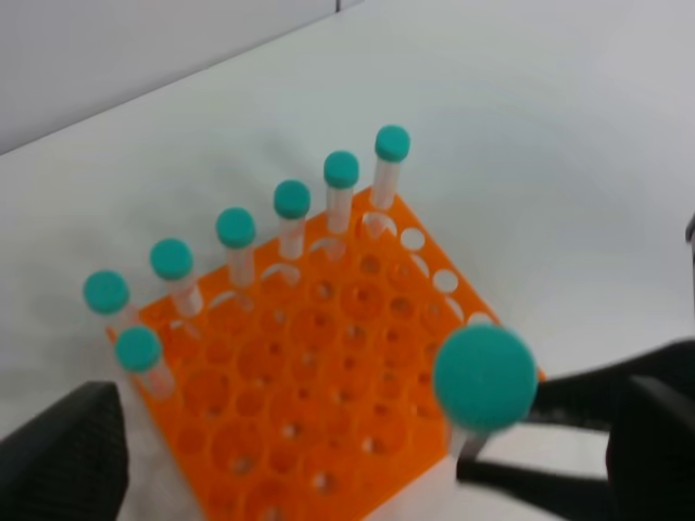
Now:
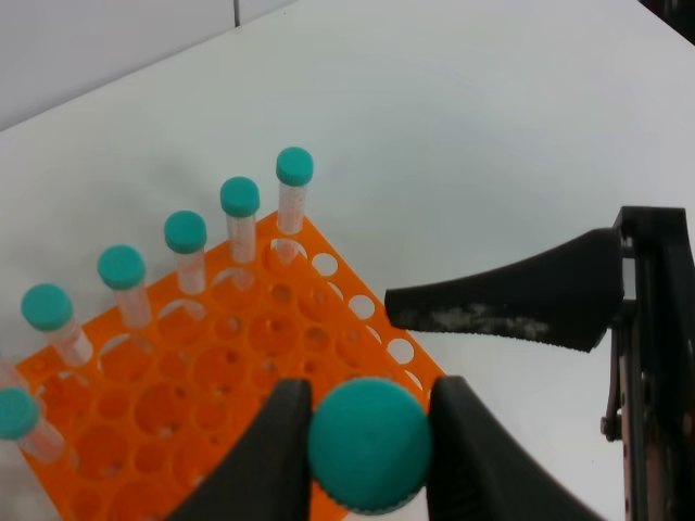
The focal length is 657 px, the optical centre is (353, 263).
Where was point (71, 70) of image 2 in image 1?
[185, 48]
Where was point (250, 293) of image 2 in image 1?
[342, 262]
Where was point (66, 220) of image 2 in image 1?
[178, 187]
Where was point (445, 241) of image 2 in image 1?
[530, 224]
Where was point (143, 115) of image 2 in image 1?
[248, 93]
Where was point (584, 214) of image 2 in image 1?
[673, 204]
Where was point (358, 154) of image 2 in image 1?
[448, 136]
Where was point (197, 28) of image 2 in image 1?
[300, 12]
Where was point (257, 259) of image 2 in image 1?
[350, 231]
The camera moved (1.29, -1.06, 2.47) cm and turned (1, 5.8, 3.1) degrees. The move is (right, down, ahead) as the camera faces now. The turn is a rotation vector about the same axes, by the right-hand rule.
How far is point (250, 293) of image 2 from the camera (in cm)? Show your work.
Match in image 1: (342, 262)
Lens distortion: small
With the camera's turn undone = (342, 262) rotated by (-1, -5.8, -3.1) degrees = (275, 276)
Disparity in x = 275 - 250 = 25 px
Pixels from centre = 275 - 353 = -78 px
Depth = (focal length * move right - pixels from centre * move ahead) / disparity = (657 * 1.29 - (-78) * 2.47) / 25 = (847.53 - (-192.66)) / 25 = 1040.19 / 25 = 41.6 cm
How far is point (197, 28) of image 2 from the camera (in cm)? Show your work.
Match in image 1: (300, 12)
Lens distortion: small
With the camera's turn undone = (300, 12) rotated by (-1, -5.8, -3.1) degrees = (219, 27)
Disparity in x = 219 - 197 = 22 px
Pixels from centre = 219 - 353 = -134 px
Depth = (focal length * move right - pixels from centre * move ahead) / disparity = (657 * 1.29 - (-134) * 2.47) / 22 = (847.53 - (-330.98)) / 22 = 1178.51 / 22 = 53.6 cm
